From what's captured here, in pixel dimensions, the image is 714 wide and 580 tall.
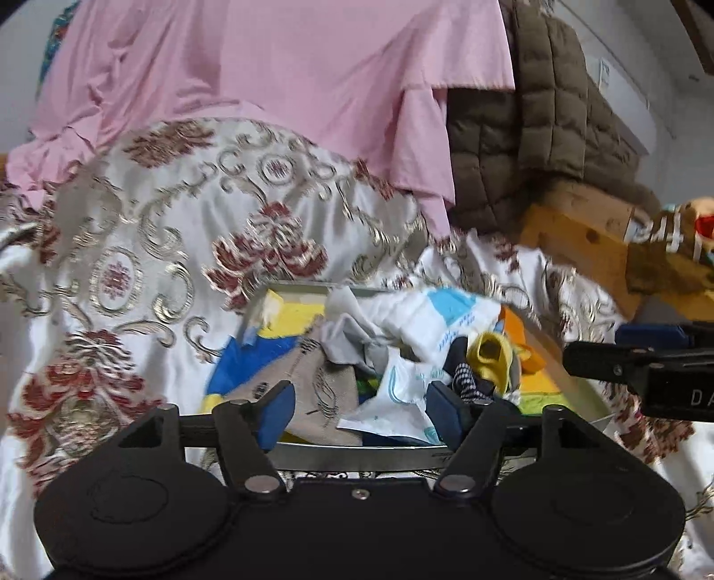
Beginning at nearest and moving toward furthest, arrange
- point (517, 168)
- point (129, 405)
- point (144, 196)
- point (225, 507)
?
point (225, 507), point (129, 405), point (144, 196), point (517, 168)

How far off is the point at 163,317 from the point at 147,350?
62 millimetres

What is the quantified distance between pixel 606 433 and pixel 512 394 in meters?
0.141

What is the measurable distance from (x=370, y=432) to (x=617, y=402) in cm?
28.7

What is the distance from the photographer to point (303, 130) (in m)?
0.761

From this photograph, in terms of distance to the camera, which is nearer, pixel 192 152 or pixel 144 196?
pixel 144 196

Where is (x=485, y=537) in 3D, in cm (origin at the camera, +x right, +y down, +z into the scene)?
(2.1, 3.9, 4.4)

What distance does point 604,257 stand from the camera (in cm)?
45.9

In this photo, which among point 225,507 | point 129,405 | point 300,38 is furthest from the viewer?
point 300,38

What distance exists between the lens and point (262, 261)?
41.9 centimetres

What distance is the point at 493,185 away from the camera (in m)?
0.614

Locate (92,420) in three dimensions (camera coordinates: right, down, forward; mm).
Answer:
(-194, 81, 172)

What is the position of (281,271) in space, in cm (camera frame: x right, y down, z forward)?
(-10.6, -4.9, 43.2)

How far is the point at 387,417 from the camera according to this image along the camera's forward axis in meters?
0.230

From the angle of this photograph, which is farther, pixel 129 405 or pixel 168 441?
pixel 129 405

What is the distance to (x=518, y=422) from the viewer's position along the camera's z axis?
8.8 centimetres

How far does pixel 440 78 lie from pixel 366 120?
0.261 metres

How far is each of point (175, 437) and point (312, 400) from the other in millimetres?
165

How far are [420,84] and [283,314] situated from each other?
21.48 inches

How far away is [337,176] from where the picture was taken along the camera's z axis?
0.495m

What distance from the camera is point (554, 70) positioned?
1.533 feet

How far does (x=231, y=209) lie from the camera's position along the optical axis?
1.334 ft

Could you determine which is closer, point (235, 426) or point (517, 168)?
point (235, 426)
